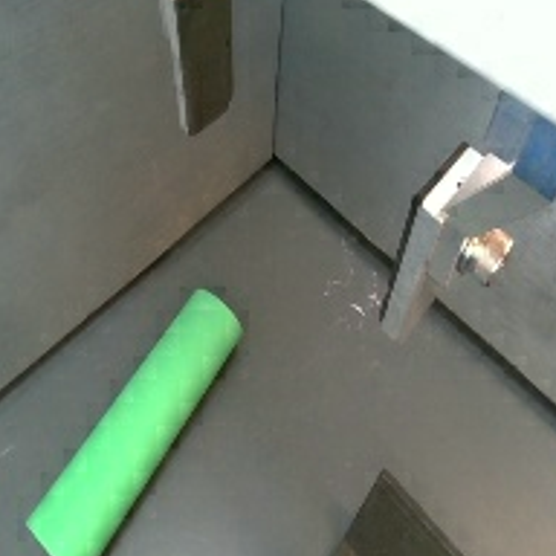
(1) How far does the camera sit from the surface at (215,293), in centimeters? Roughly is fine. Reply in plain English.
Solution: Roughly 35 cm.
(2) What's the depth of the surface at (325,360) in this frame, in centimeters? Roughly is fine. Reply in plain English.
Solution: 32 cm, roughly.
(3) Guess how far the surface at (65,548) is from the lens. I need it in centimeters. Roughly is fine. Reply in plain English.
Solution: The surface at (65,548) sits about 23 cm away.
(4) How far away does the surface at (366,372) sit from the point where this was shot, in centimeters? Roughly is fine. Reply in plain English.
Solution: It's roughly 32 cm from the lens.
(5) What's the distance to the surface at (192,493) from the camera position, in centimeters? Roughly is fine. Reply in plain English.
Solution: The surface at (192,493) sits about 28 cm away.
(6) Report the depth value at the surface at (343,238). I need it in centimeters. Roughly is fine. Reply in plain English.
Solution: The camera is 38 cm from the surface at (343,238).
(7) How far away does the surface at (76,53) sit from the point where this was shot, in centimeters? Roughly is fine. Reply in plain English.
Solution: 32 cm, roughly.
